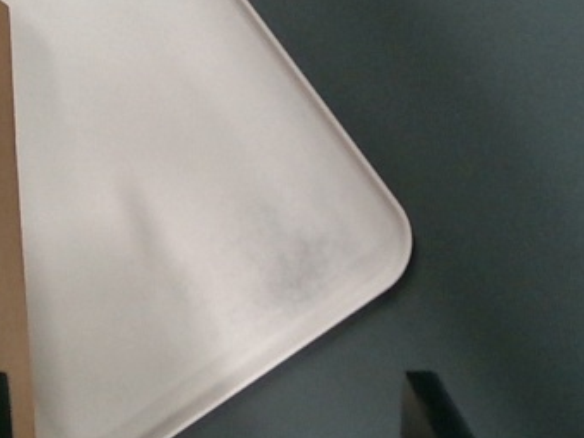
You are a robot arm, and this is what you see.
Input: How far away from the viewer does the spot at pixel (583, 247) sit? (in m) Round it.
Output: Roughly 0.39 m.
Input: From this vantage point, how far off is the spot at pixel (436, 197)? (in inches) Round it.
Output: It's 16 in away.
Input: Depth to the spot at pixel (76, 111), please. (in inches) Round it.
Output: 17 in from the camera.
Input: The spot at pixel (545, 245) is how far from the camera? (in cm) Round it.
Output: Estimated at 40 cm.
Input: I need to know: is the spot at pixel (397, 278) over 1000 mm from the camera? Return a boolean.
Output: False
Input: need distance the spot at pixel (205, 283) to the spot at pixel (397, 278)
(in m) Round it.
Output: Around 0.12 m.
